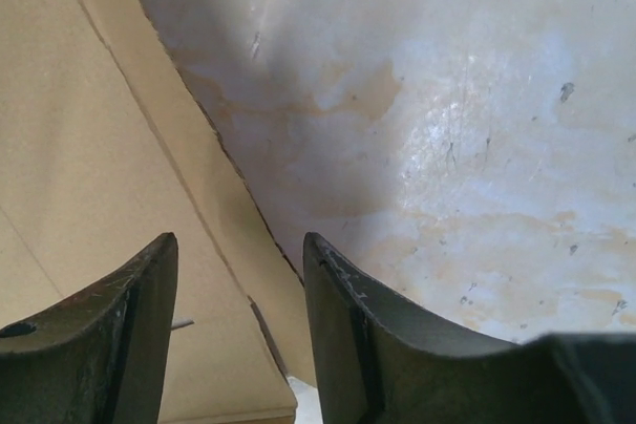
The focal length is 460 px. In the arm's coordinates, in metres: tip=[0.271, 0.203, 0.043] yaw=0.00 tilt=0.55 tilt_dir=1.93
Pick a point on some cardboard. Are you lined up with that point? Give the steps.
Cardboard: at (15, 149)
Where the gripper would land: (257, 205)
Offset right in the picture ≈ -0.105 m
Offset up in the picture ≈ 0.016 m
Picture right, in the arm's axes = (cos(yaw), sin(yaw)) = (cos(0.00), sin(0.00)) = (1.000, 0.000)
Picture up, in the arm's axes = (-sin(yaw), cos(yaw)) = (0.000, 1.000)
Move = offset right * picture right + offset up * picture up = -0.105 * (1.000, 0.000) + 0.016 * (0.000, 1.000) = (-0.105, 0.016) m
Target = tip + move = (0.271, 0.203) + (-0.105, 0.016) = (0.166, 0.219) m
Distance to move = sqrt((-0.105)^2 + 0.016^2) = 0.106 m
Lined up (within 0.02 m)? 0.106 >= 0.02, so no
